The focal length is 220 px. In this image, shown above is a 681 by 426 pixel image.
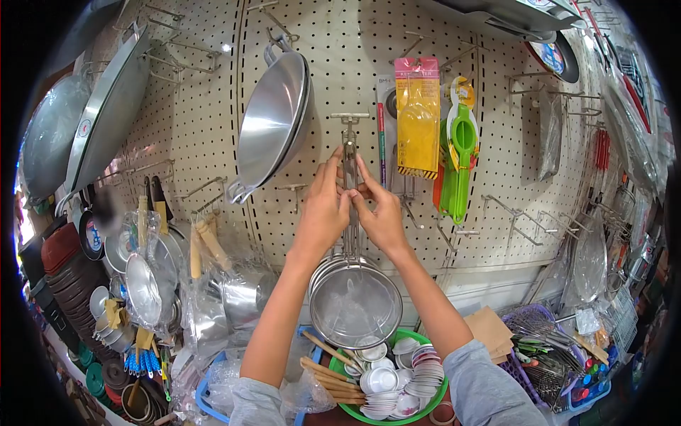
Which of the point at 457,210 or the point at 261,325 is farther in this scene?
the point at 457,210

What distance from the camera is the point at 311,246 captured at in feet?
0.923

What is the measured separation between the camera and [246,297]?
1.340ft

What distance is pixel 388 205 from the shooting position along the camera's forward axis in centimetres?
32.9

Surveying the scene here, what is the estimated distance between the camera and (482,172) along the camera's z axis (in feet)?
1.421

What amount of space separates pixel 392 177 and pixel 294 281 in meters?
0.283

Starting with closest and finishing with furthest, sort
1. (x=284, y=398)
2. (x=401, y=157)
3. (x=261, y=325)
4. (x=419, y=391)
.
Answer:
(x=261, y=325), (x=401, y=157), (x=284, y=398), (x=419, y=391)

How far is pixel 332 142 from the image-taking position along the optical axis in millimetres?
421

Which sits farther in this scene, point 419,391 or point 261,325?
point 419,391

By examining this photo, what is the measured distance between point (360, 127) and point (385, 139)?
55 millimetres

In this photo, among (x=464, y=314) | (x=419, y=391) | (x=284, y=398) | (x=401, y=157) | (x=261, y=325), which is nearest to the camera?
(x=261, y=325)

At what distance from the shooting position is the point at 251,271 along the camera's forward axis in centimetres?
43.5

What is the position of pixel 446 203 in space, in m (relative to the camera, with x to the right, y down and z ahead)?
(0.170, -0.019, 0.357)

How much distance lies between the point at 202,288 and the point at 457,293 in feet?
2.460

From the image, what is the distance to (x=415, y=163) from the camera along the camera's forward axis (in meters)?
0.311

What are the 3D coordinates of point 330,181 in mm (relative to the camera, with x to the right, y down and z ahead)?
(-26, -46, 299)

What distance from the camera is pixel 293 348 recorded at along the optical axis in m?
0.570

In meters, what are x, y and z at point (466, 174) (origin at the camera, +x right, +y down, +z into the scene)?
(0.187, -0.064, 0.309)

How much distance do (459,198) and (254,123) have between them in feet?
1.288

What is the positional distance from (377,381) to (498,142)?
0.653 m

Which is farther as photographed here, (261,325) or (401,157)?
(401,157)

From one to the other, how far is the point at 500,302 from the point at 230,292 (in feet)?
3.114

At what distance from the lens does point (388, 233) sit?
0.326 metres
